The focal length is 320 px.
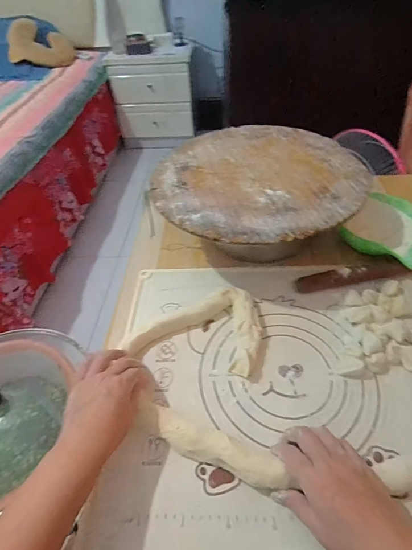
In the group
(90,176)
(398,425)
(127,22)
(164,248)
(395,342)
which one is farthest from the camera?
(127,22)

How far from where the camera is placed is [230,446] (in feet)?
1.185

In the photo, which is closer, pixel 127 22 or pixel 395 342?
pixel 395 342

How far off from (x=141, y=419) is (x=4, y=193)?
924 mm

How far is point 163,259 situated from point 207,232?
18.2 centimetres

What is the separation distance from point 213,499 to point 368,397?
0.228 meters

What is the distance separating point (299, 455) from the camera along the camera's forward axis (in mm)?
333

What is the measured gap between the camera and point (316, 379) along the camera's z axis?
43.3 cm

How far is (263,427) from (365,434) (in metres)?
0.119

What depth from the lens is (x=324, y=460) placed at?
0.319 meters

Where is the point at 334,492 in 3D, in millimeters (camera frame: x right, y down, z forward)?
(118, 199, 295)

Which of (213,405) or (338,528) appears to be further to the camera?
(213,405)

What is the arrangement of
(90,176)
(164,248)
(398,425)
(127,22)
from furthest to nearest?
(127,22)
(90,176)
(164,248)
(398,425)

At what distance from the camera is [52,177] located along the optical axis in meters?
1.285

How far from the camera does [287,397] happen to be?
16.62 inches

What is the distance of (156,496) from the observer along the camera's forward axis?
14.16 inches

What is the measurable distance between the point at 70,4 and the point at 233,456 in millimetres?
2366

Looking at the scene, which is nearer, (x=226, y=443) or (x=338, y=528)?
(x=338, y=528)

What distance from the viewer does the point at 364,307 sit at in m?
0.484

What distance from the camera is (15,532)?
0.863ft

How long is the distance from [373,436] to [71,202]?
1334 mm

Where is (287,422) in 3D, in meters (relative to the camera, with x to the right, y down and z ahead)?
(0.101, 0.182, 0.398)

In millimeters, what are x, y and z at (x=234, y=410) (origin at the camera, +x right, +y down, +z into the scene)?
(36, 174, 415)
